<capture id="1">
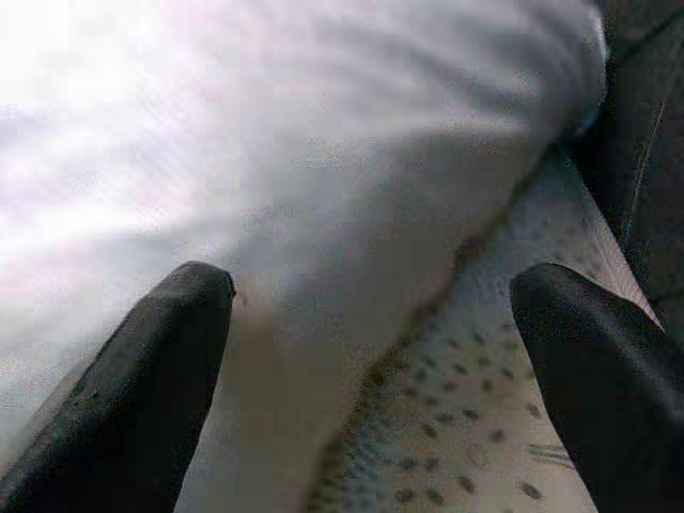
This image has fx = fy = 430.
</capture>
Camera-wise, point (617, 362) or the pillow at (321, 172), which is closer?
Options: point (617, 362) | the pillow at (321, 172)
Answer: point (617, 362)
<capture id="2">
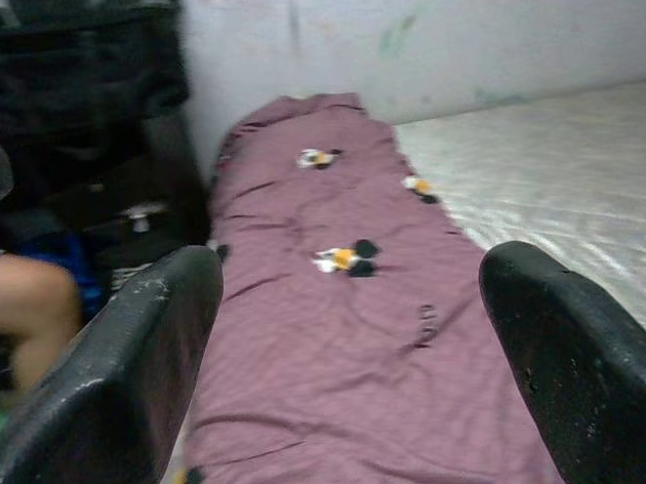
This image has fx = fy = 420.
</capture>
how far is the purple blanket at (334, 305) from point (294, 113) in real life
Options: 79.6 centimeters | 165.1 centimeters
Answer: 79.6 centimeters
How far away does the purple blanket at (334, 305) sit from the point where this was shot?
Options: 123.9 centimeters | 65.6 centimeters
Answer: 65.6 centimeters
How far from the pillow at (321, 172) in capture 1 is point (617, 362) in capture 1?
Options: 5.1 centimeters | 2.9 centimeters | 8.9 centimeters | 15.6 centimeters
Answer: 8.9 centimeters
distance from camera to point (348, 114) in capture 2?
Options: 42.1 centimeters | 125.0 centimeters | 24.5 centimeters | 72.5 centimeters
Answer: 125.0 centimeters
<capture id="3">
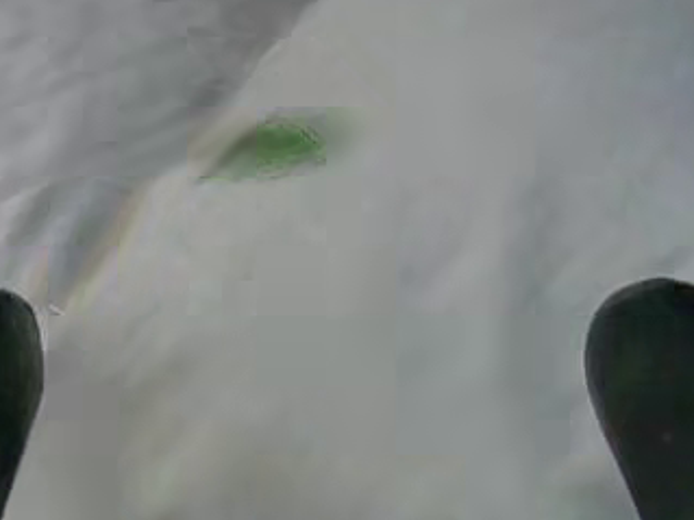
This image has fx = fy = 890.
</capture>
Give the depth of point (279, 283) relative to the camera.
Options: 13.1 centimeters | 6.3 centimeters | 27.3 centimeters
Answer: 27.3 centimeters
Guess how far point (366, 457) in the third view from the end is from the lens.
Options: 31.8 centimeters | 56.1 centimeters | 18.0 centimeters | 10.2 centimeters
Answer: 18.0 centimeters
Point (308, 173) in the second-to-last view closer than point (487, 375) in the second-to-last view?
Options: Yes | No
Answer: No
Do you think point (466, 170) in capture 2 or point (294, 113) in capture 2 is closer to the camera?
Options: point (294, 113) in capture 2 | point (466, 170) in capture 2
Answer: point (466, 170) in capture 2
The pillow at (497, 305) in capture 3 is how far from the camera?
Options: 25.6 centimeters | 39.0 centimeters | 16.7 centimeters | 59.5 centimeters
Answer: 25.6 centimeters
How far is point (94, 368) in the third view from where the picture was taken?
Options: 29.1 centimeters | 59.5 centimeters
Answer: 29.1 centimeters
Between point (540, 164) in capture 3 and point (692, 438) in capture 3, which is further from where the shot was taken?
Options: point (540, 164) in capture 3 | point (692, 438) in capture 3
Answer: point (540, 164) in capture 3
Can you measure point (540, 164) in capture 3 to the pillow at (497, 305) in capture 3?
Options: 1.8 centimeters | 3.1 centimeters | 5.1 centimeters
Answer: 5.1 centimeters
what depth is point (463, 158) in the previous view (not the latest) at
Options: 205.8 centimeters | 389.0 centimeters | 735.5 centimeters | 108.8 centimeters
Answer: 108.8 centimeters
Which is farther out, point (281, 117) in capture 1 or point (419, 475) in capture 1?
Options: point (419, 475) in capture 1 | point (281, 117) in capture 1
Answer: point (419, 475) in capture 1
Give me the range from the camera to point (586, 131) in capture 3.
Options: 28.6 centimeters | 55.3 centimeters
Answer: 28.6 centimeters
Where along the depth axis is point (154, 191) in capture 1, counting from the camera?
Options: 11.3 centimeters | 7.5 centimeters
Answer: 11.3 centimeters
